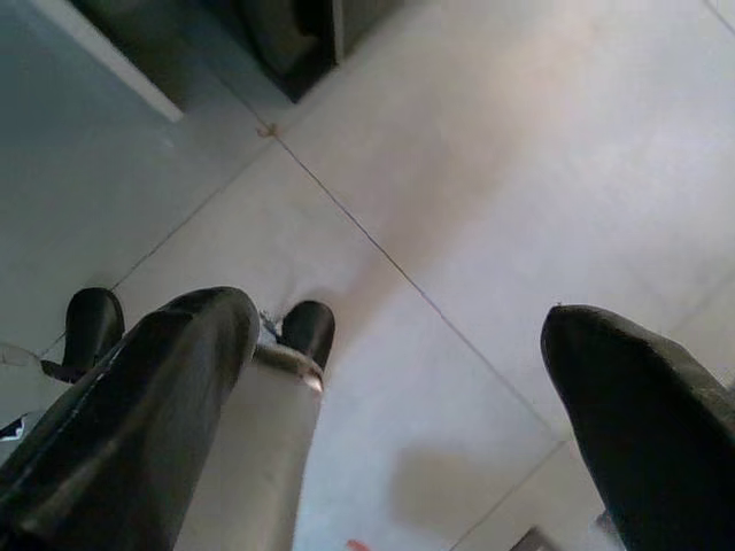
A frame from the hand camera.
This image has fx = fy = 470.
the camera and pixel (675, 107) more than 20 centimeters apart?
yes
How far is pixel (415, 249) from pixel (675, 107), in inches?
It's about 15.5 inches.
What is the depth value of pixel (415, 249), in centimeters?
59.4 centimeters from the camera.
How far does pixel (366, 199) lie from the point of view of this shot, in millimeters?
I'd estimate 589 millimeters.
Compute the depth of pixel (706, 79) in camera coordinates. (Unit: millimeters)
It's roughly 613 millimeters from the lens.
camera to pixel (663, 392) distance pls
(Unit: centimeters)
6.7 centimeters from the camera.
